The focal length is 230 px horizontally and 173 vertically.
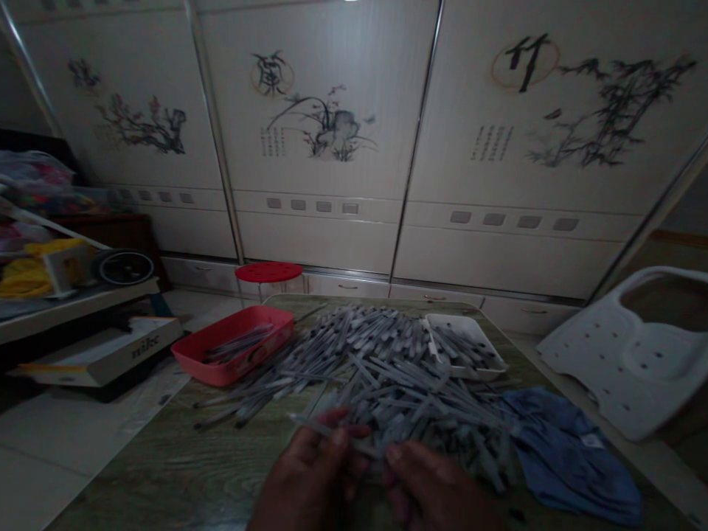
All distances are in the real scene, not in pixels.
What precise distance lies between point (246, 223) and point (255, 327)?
3.738 feet

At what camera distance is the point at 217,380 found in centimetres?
40.2

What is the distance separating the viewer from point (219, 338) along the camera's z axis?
0.501 m

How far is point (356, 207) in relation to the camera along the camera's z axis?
4.102 feet

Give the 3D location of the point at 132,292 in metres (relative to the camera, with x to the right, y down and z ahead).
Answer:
(-1.018, 0.166, 1.126)

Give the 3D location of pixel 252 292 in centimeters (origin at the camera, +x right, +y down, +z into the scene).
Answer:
(-64.1, 23.0, 150.7)

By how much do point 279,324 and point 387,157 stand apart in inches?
40.80

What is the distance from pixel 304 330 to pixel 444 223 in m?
0.943

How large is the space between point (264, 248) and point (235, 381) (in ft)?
4.053

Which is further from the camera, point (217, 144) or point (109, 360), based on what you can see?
point (217, 144)

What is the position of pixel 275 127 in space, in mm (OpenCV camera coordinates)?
(-367, -870, 1171)

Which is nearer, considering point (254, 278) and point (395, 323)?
point (395, 323)

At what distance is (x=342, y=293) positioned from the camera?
1465 mm

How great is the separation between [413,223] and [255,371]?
3.419 feet

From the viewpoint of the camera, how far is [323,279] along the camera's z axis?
1.466 meters

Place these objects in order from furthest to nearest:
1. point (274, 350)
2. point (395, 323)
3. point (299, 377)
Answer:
point (395, 323)
point (274, 350)
point (299, 377)

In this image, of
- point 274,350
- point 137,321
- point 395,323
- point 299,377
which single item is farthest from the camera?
point 137,321

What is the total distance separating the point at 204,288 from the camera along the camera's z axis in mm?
1793

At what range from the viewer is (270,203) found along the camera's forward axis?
1.374m

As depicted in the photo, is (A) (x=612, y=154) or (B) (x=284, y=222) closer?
(A) (x=612, y=154)

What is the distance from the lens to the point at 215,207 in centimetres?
146.4

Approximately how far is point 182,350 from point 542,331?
1634 mm

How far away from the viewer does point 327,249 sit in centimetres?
139.9
